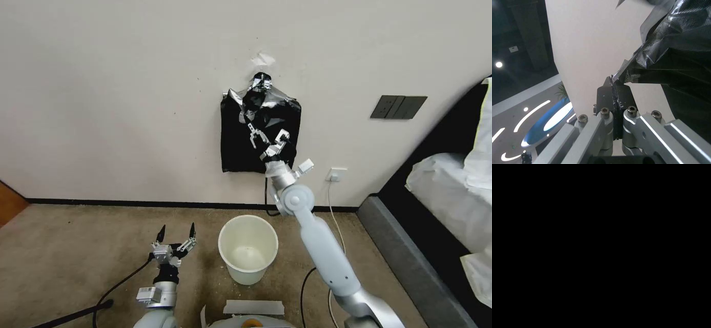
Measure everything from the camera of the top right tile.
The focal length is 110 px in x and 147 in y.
From the viewpoint of this photo, the surface at (646, 12) is 0.328 metres away.
A string stretched from the surface at (635, 90) to the surface at (646, 12) would measure 0.242 metres.
The surface at (635, 90) lies at roughly 0.487 metres from the camera.
